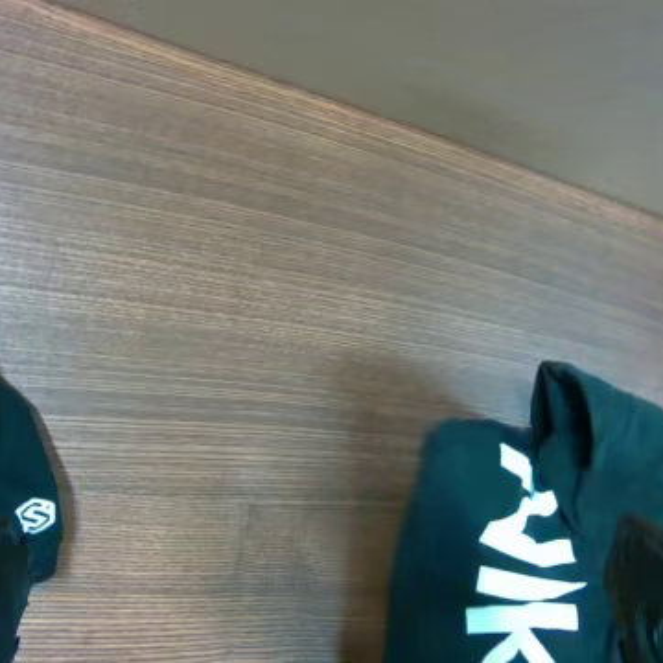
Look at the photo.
How far is it from the fingertips to the logo near [37, 509]? Answer in a sentence. Answer: It's 24.5 cm.
